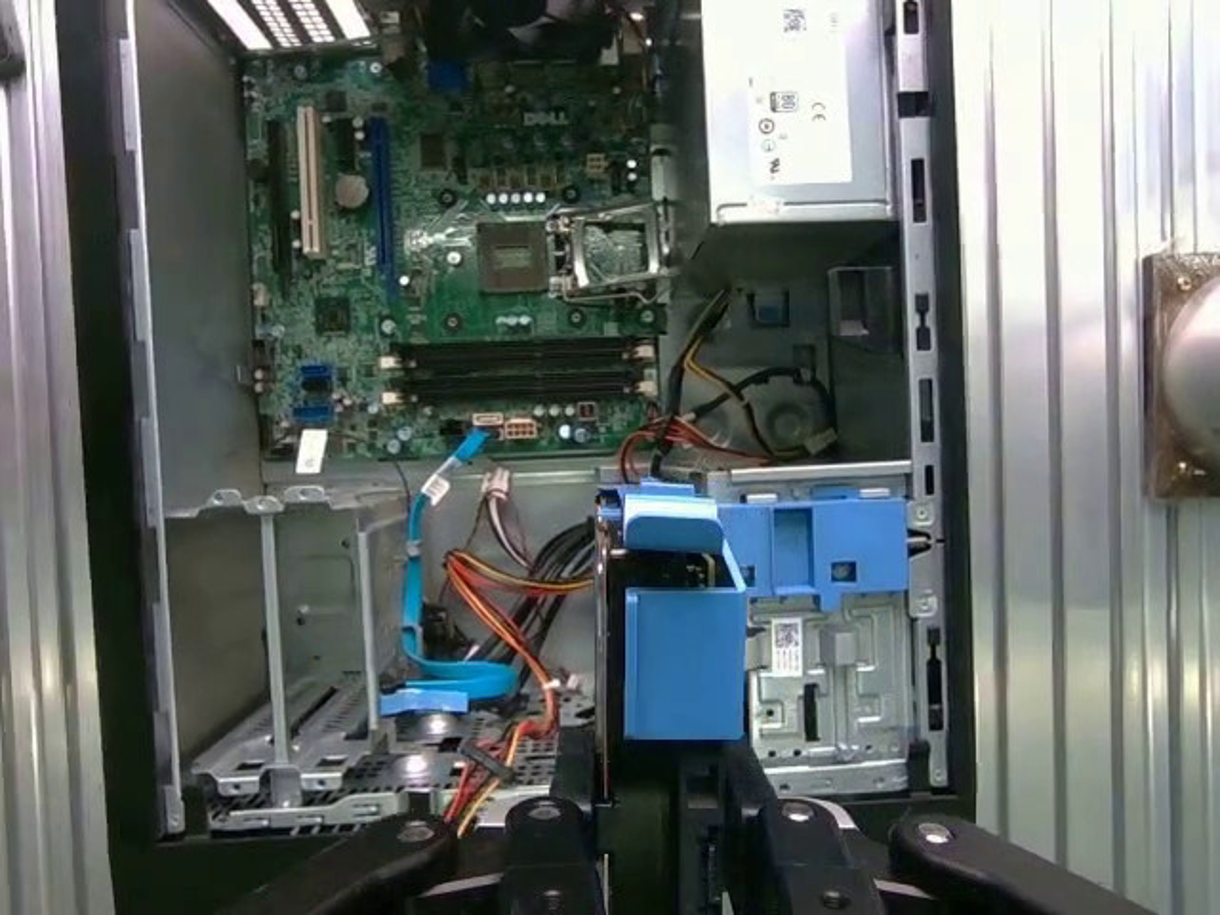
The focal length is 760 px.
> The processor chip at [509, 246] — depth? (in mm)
Looks like 452 mm.
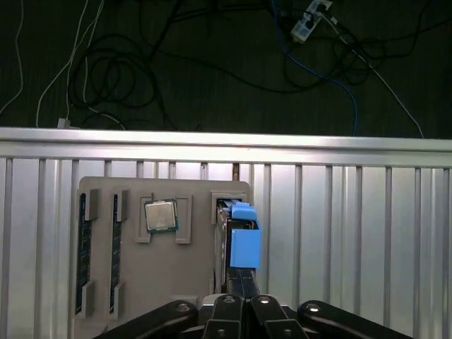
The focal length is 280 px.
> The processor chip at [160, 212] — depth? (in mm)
Looks like 328 mm.
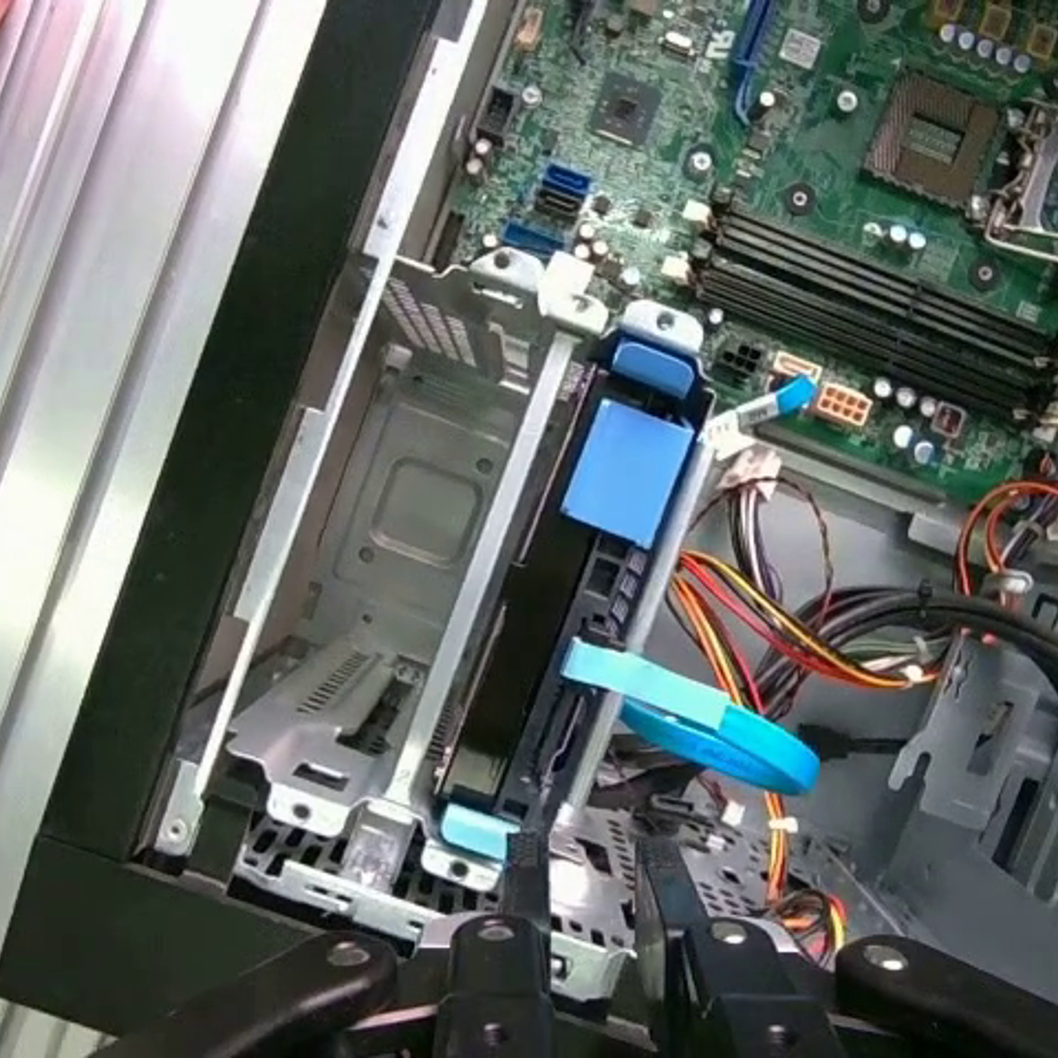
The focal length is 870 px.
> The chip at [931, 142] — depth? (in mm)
Looks like 327 mm.
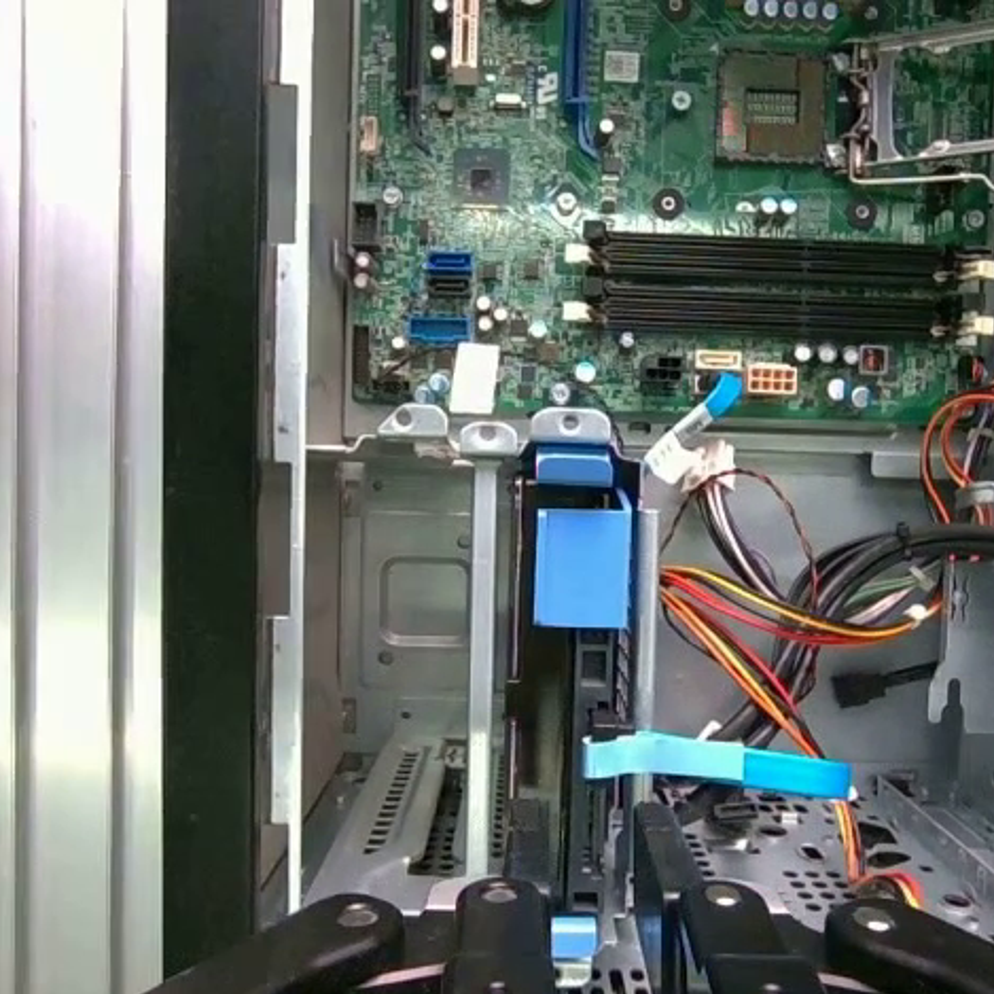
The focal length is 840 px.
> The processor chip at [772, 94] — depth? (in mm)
Looks like 326 mm.
